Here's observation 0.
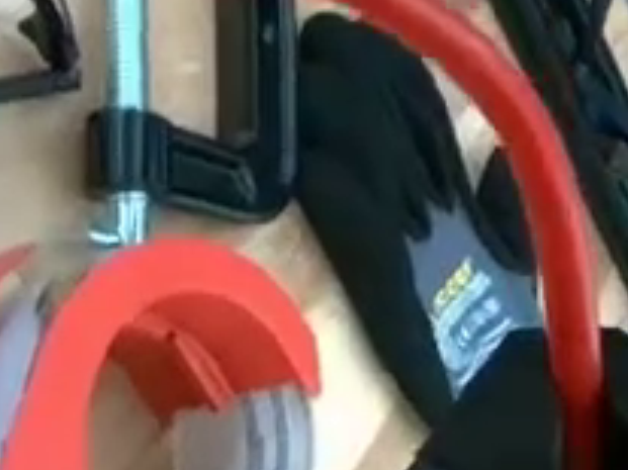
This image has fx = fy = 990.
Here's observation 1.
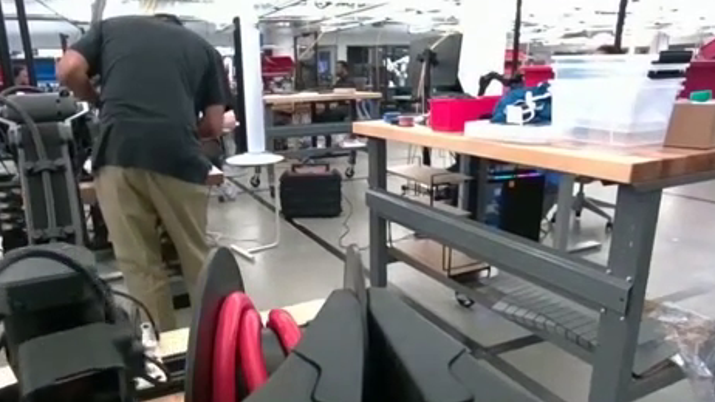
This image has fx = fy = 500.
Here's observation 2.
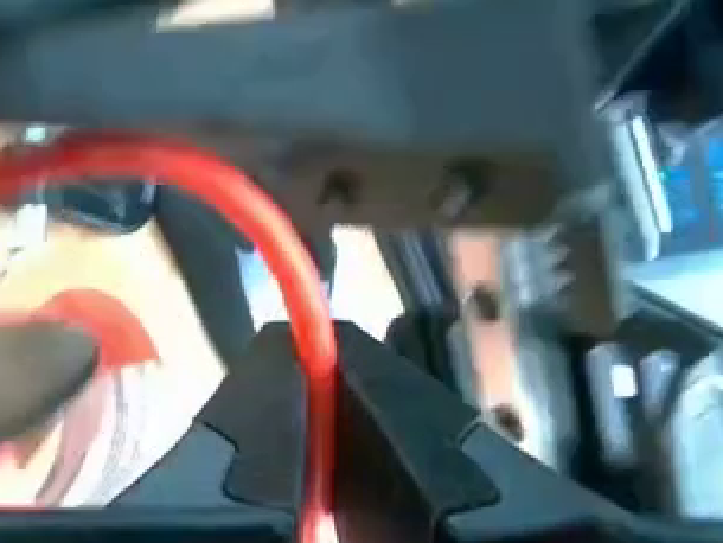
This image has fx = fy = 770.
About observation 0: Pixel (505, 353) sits 9 cm from the camera.
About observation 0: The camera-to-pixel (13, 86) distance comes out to 27 cm.
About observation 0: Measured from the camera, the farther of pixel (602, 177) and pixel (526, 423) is pixel (602, 177).
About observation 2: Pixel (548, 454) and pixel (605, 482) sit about 1 cm from each other.
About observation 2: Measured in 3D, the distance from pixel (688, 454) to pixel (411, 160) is 6 cm.
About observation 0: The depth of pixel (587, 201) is 51 cm.
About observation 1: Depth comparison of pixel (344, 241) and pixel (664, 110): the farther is pixel (344, 241).
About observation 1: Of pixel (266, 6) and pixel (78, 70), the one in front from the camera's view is pixel (78, 70).
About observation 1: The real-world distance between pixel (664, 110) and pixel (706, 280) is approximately 221 cm.
